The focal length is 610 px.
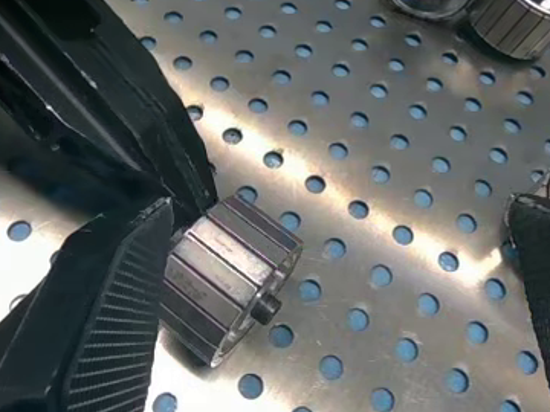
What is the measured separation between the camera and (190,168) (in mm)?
153

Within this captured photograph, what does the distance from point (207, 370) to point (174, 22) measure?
0.125 meters

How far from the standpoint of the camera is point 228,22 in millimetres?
218

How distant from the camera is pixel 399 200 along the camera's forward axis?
0.632ft

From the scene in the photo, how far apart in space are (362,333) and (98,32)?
0.104 meters

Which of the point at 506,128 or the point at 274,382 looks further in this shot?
the point at 506,128

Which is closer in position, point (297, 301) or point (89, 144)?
point (89, 144)

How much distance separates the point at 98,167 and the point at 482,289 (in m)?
0.116

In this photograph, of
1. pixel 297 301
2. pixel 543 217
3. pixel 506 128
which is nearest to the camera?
pixel 543 217

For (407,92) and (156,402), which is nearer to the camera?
(156,402)

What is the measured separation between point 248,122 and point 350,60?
5.0cm

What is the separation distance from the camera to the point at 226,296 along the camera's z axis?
0.464 feet

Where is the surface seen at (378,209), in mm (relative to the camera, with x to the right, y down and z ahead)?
(32, 1, 190)

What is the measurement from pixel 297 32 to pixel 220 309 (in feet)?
0.397

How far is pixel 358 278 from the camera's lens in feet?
0.582

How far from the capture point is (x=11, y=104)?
137 mm

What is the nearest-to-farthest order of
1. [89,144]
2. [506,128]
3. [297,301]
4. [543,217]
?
[543,217], [89,144], [297,301], [506,128]

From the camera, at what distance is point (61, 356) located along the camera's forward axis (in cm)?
6.4

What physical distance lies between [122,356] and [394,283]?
11.4 centimetres

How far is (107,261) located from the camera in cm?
7.8

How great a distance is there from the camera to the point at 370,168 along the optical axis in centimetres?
19.7

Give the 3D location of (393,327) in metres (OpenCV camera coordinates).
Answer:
(0.033, 0.033, 0.172)

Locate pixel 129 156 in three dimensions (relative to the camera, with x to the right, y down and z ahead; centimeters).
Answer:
(-3.3, -1.2, 13.8)
